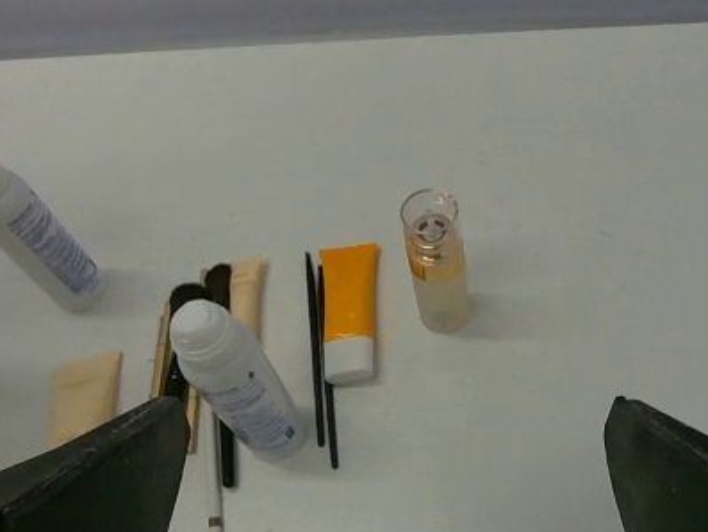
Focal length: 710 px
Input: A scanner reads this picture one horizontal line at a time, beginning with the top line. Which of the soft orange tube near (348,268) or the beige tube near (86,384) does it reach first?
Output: the soft orange tube
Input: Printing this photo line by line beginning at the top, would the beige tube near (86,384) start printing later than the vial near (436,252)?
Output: yes
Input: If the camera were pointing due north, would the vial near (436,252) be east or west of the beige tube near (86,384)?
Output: east
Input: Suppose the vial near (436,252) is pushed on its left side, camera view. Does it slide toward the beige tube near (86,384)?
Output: no
